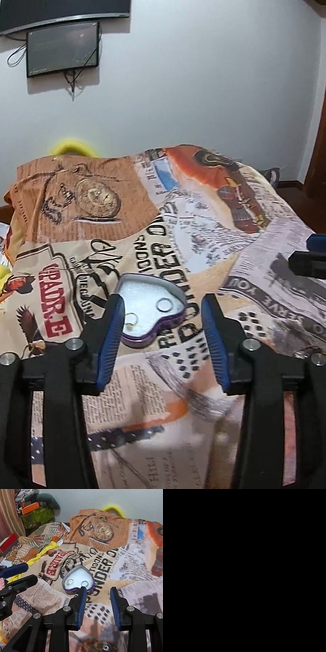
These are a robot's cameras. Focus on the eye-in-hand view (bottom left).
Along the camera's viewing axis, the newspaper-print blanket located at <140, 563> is 34.3 cm out.
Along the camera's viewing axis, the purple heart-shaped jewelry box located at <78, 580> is 31.2 cm out.
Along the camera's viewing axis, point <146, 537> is 50.1 cm out.
